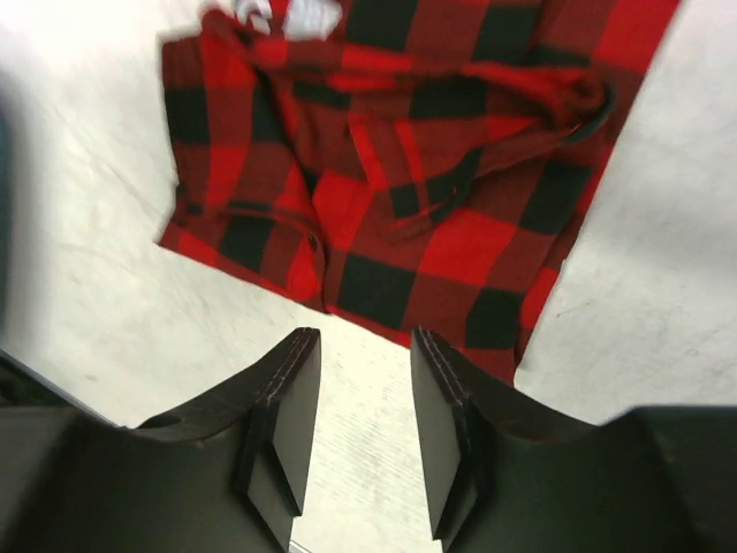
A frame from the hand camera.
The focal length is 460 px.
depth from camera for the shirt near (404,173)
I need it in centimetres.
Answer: Close to 24.0 cm.
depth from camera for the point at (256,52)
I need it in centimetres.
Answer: Close to 26.7 cm.
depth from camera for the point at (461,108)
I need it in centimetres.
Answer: Close to 23.1 cm.
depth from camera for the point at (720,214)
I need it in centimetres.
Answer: Close to 24.0 cm.
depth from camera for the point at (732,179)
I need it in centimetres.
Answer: Close to 23.5 cm.
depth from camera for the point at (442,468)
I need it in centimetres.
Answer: Close to 9.2 cm.
